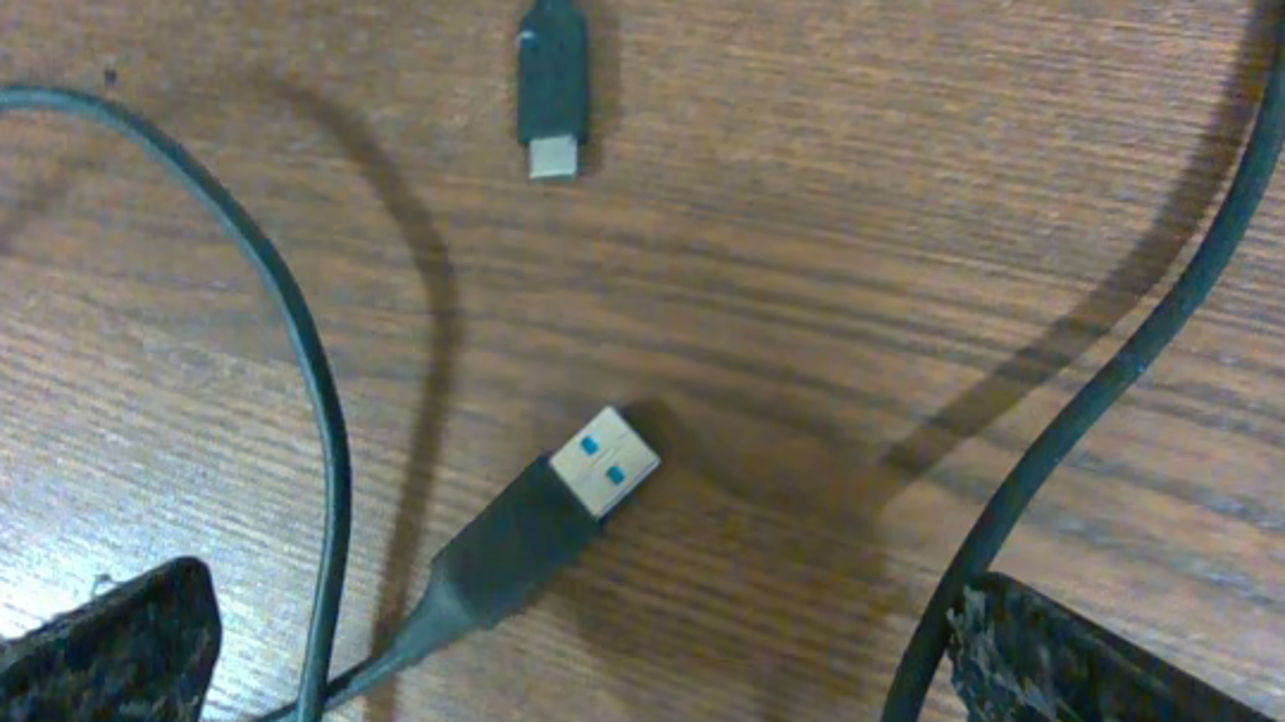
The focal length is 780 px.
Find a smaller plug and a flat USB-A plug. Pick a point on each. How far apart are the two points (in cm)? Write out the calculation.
Smaller plug: pixel (554, 108), depth ≈ 14.0 cm
Flat USB-A plug: pixel (594, 463), depth ≈ 12.6 cm
Offset across the image ≈ 6.2 cm
Depth offset = 14.0 − 12.6 = 1.4 cm
Total distance = √(offset across the image² + depth offset²) = √(6.2² + 1.4²) = 6.4 cm
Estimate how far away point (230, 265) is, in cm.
14.9
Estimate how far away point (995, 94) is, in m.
0.130
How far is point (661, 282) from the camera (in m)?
0.133
